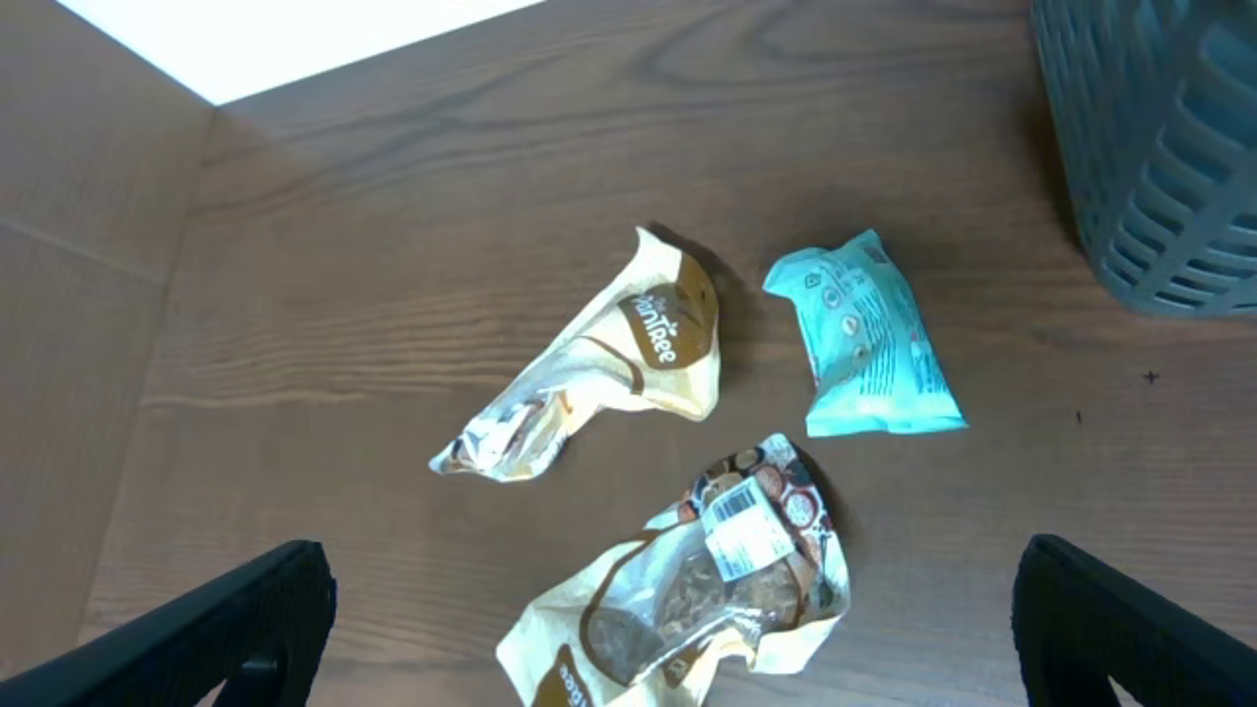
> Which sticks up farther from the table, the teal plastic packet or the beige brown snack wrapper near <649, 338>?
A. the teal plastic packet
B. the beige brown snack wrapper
B
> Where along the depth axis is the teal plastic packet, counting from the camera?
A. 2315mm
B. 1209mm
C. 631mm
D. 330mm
D
